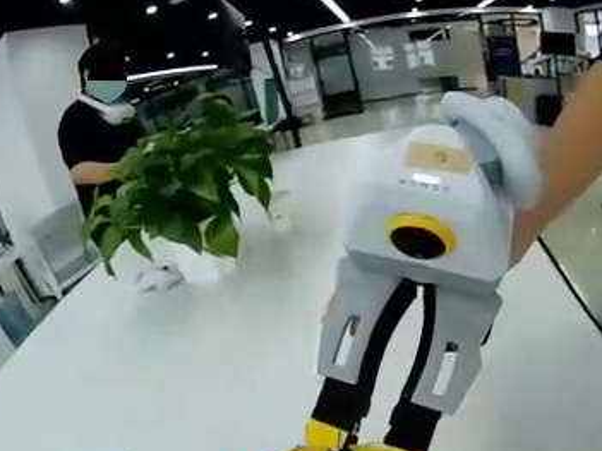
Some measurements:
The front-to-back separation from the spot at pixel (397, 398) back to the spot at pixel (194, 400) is 7.5cm.
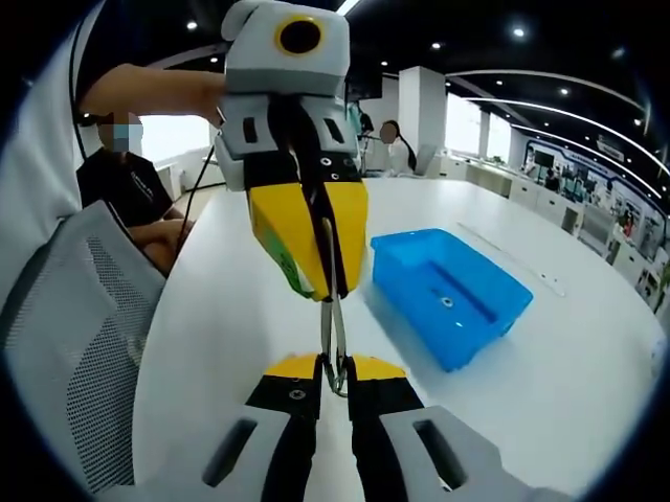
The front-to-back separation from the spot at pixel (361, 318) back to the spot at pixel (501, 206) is 42.8cm.
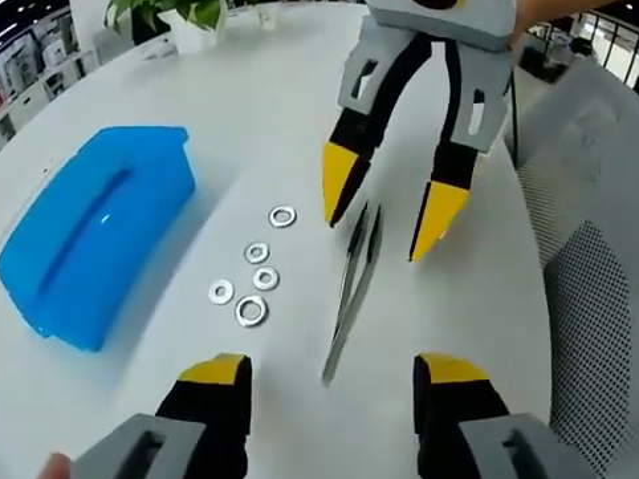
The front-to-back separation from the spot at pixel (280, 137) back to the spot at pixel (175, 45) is 25.9cm.
